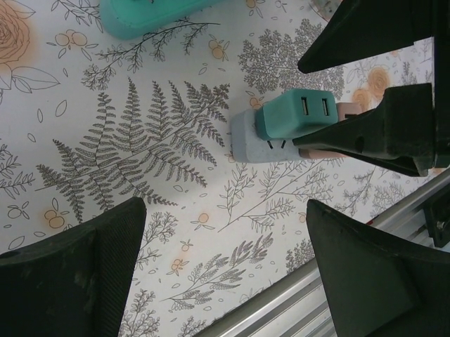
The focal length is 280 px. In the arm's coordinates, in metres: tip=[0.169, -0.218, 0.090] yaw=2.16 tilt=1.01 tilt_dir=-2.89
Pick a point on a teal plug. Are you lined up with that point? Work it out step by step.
Teal plug: pixel (295, 115)
Going straight down, the gripper lands at: (179, 197)
Error right in the picture ≈ 0.054 m
Error up in the picture ≈ 0.055 m
Picture right, in the arm's axes = (cos(yaw), sin(yaw)) = (cos(2.16), sin(2.16)) = (-0.556, 0.831)
Picture up, in the arm's axes = (-sin(yaw), cos(yaw)) = (-0.831, -0.556)
Move = error right · picture right + error up · picture up = 0.054 · (-0.556, 0.831) + 0.055 · (-0.831, -0.556) = (-0.076, 0.014) m
Target = tip + move = (0.169, -0.218) + (-0.076, 0.014) = (0.093, -0.204) m
Distance to move = √((-0.076)² + 0.014²) = 0.077 m
Lined up (within 0.02 m)? 0.077 ≥ 0.02, so no
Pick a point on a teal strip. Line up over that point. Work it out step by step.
Teal strip: pixel (141, 17)
Going straight down, the gripper lands at: (179, 197)
Error right in the picture ≈ -0.038 m
Error up in the picture ≈ 0.118 m
Picture right, in the arm's axes = (cos(yaw), sin(yaw)) = (cos(2.16), sin(2.16)) = (-0.556, 0.831)
Picture up, in the arm's axes = (-sin(yaw), cos(yaw)) = (-0.831, -0.556)
Move = error right · picture right + error up · picture up = -0.038 · (-0.556, 0.831) + 0.118 · (-0.831, -0.556) = (-0.077, -0.097) m
Target = tip + move = (0.169, -0.218) + (-0.077, -0.097) = (0.092, -0.315) m
Distance to move = √((-0.077)² + (-0.097)²) = 0.124 m
Lined up to begin with (within 0.02 m)? 0.124 ≥ 0.02, so no
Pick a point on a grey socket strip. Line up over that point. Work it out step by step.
Grey socket strip: pixel (245, 137)
Going straight down, the gripper lands at: (179, 197)
Error right in the picture ≈ 0.045 m
Error up in the picture ≈ 0.047 m
Picture right, in the arm's axes = (cos(yaw), sin(yaw)) = (cos(2.16), sin(2.16)) = (-0.556, 0.831)
Picture up, in the arm's axes = (-sin(yaw), cos(yaw)) = (-0.831, -0.556)
Move = error right · picture right + error up · picture up = 0.045 · (-0.556, 0.831) + 0.047 · (-0.831, -0.556) = (-0.064, 0.011) m
Target = tip + move = (0.169, -0.218) + (-0.064, 0.011) = (0.105, -0.207) m
Distance to move = √((-0.064)² + 0.011²) = 0.065 m
Lined up to begin with (within 0.02 m)? 0.065 ≥ 0.02, so no
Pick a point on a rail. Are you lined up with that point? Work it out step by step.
Rail: pixel (316, 295)
Going straight down, the gripper lands at: (179, 197)
Error right in the picture ≈ 0.153 m
Error up in the picture ≈ -0.106 m
Picture right, in the arm's axes = (cos(yaw), sin(yaw)) = (cos(2.16), sin(2.16)) = (-0.556, 0.831)
Picture up, in the arm's axes = (-sin(yaw), cos(yaw)) = (-0.831, -0.556)
Move = error right · picture right + error up · picture up = 0.153 · (-0.556, 0.831) + (-0.106) · (-0.831, -0.556) = (0.003, 0.186) m
Target = tip + move = (0.169, -0.218) + (0.003, 0.186) = (0.172, -0.032) m
Distance to move = √(0.003² + 0.186²) = 0.186 m
Lined up (within 0.02 m)? 0.186 ≥ 0.02, so no
